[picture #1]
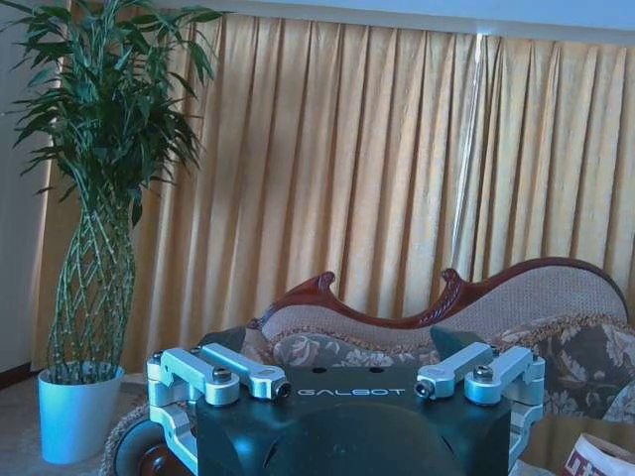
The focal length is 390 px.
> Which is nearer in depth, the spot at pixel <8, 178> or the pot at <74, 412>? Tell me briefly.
The nearer one is the pot at <74, 412>.
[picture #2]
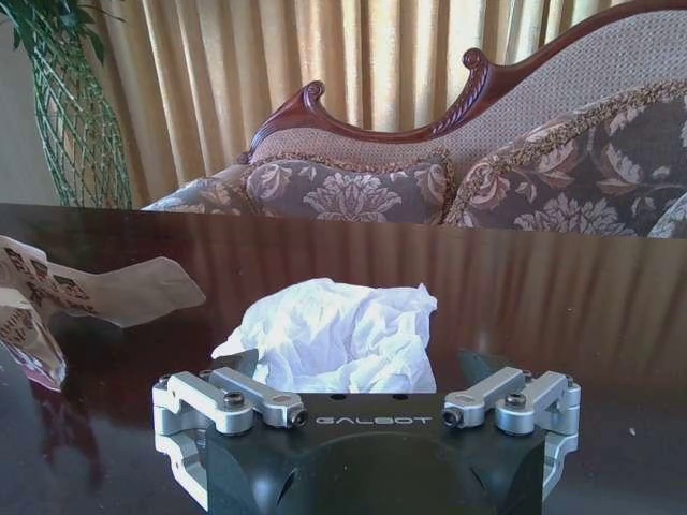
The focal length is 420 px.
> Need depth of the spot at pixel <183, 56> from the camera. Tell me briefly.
Somewhere near 2.17 metres.
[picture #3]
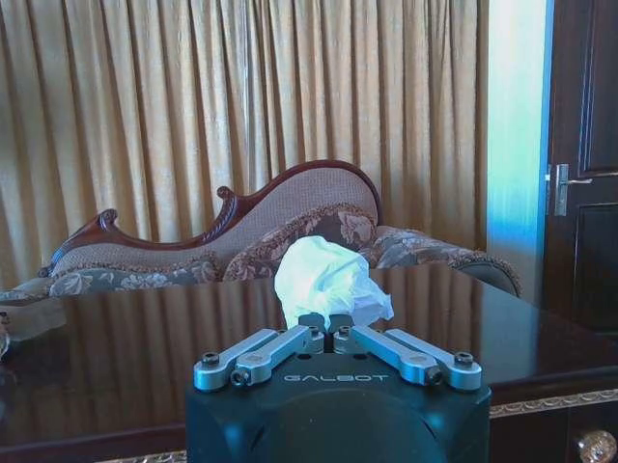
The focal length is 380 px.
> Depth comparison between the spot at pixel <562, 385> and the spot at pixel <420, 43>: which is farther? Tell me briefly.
The spot at pixel <420, 43> sits farther back.
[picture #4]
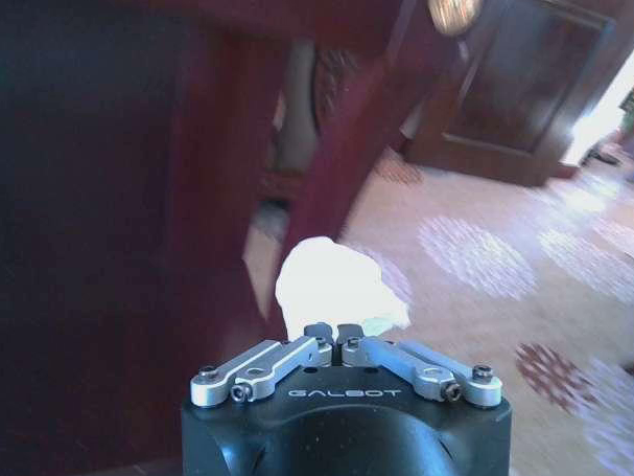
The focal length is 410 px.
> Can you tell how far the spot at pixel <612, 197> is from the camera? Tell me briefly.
About 2.44 metres from the camera.
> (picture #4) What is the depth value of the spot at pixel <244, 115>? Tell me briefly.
Somewhere near 0.75 metres.
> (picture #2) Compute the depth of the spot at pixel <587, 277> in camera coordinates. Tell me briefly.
0.30 metres.
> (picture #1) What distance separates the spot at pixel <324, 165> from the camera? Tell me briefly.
2.35 metres.
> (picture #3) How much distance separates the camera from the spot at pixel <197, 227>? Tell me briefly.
It's about 2.41 metres away.
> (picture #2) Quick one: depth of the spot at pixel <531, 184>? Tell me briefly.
Roughly 1.19 metres.
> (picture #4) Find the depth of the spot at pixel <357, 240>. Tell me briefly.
About 1.33 metres from the camera.
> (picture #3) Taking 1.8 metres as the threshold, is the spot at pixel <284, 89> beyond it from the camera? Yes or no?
Yes.
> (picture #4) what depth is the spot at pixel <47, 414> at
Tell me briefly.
It's 0.61 metres away.
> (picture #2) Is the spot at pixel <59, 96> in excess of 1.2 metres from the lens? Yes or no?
Yes.
